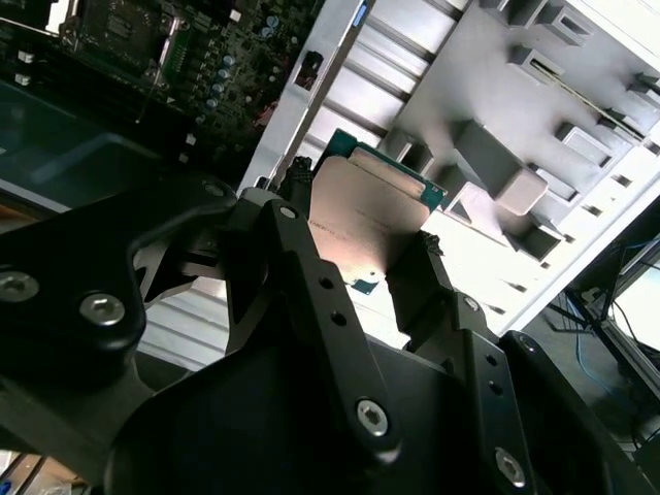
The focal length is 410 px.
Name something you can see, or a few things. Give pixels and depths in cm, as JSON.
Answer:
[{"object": "cpu", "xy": [371, 221], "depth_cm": 14.3}]

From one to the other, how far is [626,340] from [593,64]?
1.10m

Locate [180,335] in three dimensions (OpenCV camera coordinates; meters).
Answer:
(-0.199, 0.122, 0.550)

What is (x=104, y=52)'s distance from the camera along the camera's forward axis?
0.35 meters

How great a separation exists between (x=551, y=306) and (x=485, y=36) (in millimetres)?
1044

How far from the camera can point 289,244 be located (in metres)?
0.10

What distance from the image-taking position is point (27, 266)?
0.208 feet

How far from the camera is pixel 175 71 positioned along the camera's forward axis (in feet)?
1.18

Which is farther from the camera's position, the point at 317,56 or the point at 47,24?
the point at 47,24

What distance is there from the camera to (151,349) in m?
0.56

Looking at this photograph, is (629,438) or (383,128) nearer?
(383,128)

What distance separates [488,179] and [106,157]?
0.32m

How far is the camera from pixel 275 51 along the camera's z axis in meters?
0.34

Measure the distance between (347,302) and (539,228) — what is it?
383 millimetres

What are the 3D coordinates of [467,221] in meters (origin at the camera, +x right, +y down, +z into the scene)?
(0.138, -0.024, 0.406)

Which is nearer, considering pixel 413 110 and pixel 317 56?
pixel 317 56

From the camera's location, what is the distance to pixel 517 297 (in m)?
0.50

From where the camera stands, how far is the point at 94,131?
0.37 meters
